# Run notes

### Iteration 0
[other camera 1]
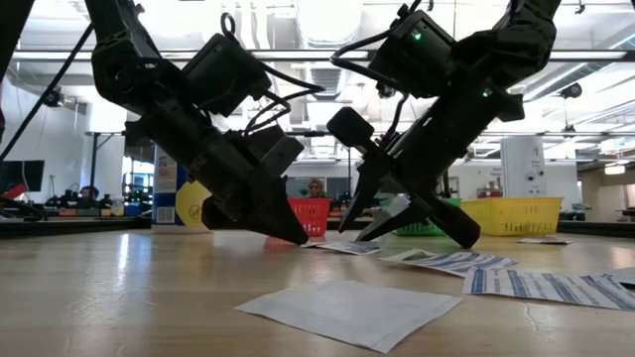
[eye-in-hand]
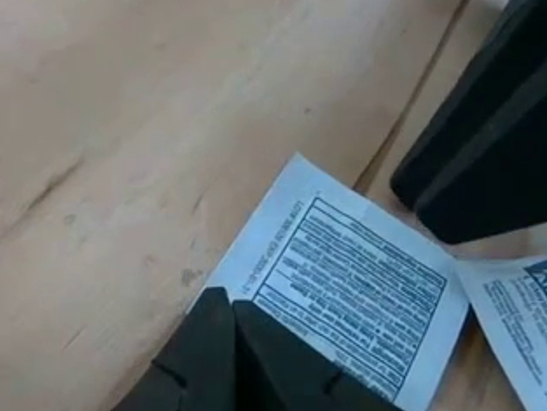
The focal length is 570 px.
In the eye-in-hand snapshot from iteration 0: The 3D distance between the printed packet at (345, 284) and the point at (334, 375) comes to 4.9 centimeters.

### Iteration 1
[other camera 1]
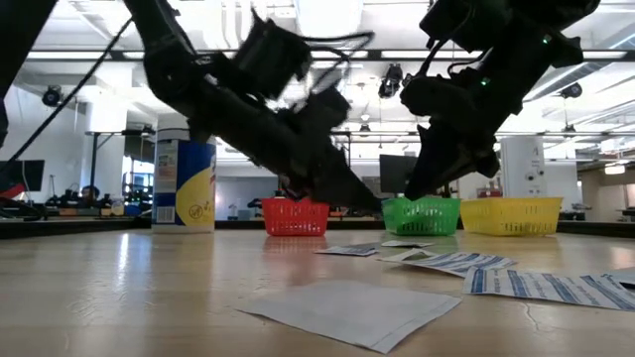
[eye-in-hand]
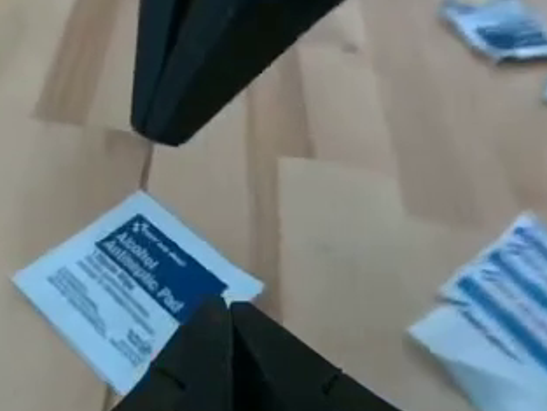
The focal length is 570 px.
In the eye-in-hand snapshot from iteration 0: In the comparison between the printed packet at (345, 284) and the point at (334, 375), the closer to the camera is the point at (334, 375).
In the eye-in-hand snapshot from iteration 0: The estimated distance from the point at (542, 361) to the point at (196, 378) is 9.1 centimeters.
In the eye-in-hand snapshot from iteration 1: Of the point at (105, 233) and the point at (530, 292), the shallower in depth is the point at (105, 233).
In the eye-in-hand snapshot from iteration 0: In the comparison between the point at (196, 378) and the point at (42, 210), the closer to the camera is the point at (196, 378).
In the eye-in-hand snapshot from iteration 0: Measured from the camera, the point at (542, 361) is 13.2 centimeters away.
